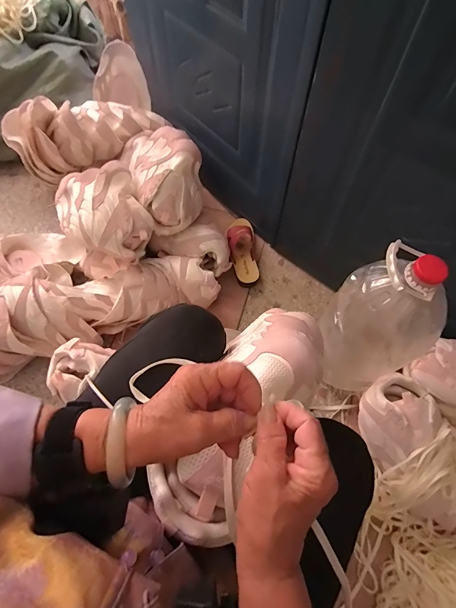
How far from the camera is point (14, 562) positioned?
0.207 meters

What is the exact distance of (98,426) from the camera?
25.8 centimetres

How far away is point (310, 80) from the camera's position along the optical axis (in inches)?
23.79

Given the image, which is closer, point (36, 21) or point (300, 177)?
point (300, 177)

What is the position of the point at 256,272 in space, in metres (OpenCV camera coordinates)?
(0.081, -0.090, 0.989)

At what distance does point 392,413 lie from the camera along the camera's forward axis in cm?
66.6

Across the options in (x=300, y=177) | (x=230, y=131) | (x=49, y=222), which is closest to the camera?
(x=300, y=177)

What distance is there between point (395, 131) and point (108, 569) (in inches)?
26.07

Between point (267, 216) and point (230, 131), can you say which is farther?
point (267, 216)

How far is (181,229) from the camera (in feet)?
2.938

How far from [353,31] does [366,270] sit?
0.372 metres

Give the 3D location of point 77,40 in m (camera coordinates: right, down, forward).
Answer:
(-0.488, -0.856, 1.123)

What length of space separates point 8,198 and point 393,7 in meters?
1.152

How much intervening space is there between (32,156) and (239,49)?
2.116 feet

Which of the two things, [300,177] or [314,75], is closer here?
[314,75]

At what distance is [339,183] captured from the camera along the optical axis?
720 mm

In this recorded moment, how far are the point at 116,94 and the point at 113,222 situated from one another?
1.706 ft

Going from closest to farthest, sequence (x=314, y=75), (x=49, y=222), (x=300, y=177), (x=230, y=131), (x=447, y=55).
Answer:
(x=447, y=55) → (x=314, y=75) → (x=300, y=177) → (x=230, y=131) → (x=49, y=222)

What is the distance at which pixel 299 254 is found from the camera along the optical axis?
952 mm

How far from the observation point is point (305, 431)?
0.263m

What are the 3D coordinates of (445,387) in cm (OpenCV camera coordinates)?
(43.0, 16.6, 68.4)

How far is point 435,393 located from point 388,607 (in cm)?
42.2

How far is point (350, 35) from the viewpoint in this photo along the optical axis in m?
0.504
